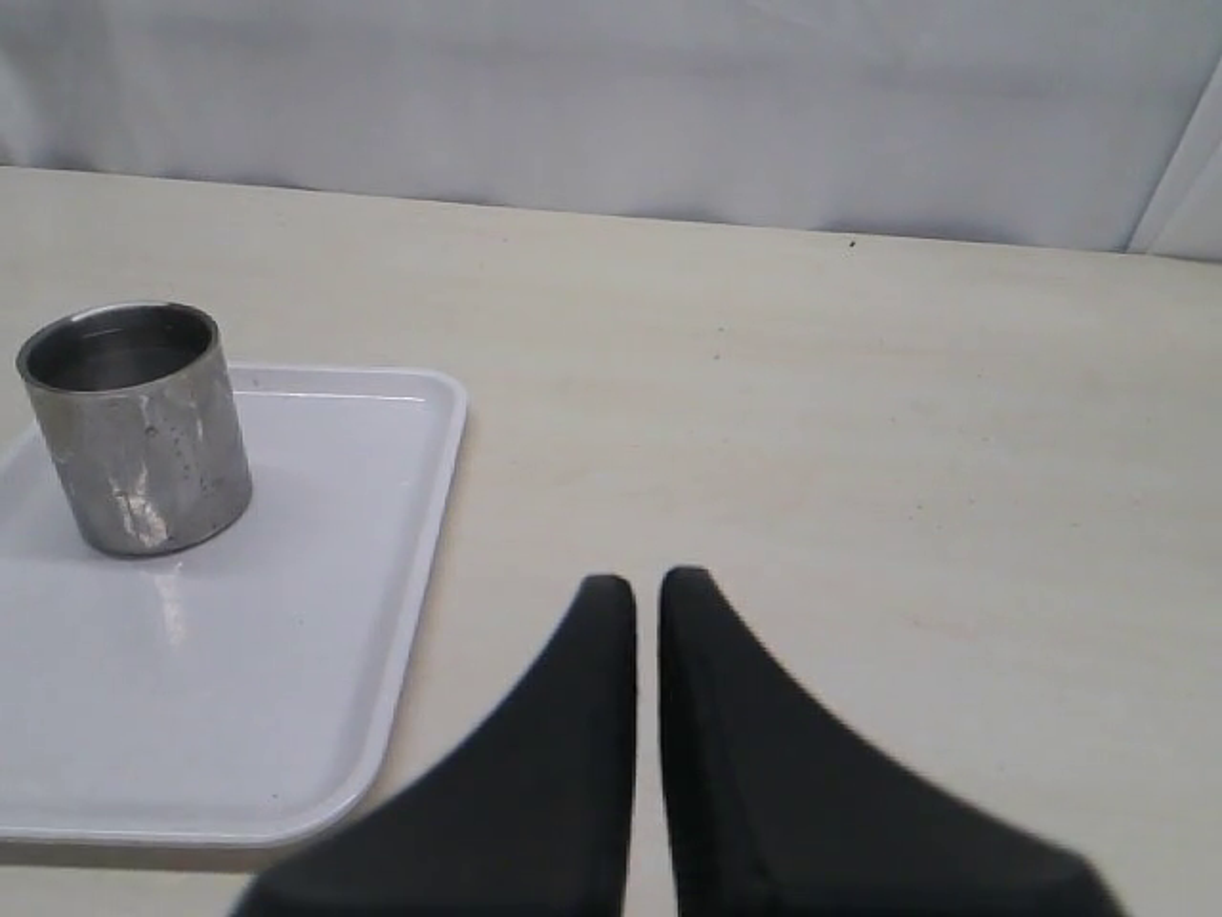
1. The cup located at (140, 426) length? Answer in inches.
4.2 inches.
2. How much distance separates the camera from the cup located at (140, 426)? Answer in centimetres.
36.0 centimetres.
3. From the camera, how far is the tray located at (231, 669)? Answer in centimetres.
34.3 centimetres.
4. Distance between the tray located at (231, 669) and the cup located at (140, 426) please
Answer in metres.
0.098 metres.
